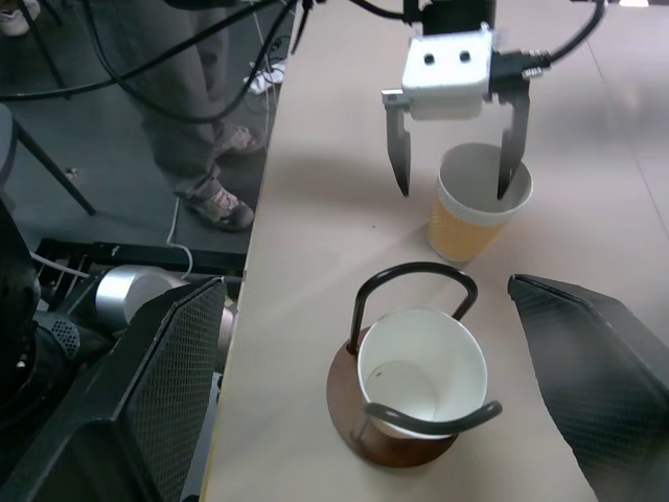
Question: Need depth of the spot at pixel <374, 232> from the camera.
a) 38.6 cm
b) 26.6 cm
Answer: a

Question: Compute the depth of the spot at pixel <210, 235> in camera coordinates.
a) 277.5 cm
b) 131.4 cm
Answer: b

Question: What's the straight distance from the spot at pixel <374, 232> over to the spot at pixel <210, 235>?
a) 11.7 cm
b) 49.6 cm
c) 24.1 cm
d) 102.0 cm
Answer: d

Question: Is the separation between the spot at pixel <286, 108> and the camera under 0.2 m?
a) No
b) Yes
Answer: a

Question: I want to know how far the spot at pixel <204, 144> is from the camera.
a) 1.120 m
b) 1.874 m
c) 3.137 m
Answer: a

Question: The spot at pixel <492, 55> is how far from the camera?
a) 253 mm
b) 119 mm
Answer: a

